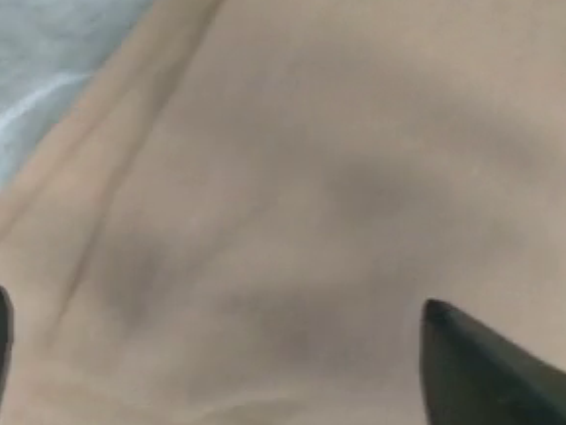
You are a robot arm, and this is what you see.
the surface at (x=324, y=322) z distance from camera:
23 cm
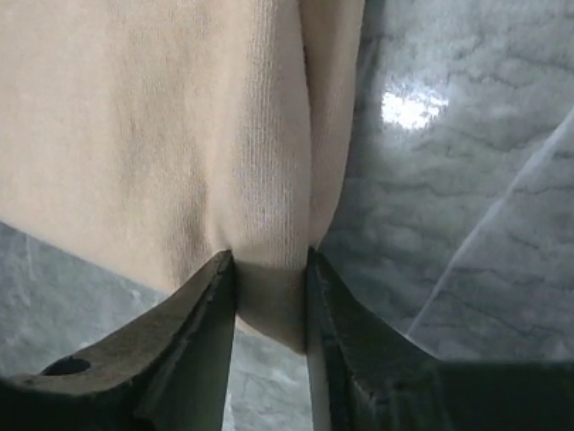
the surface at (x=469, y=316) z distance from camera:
13 cm
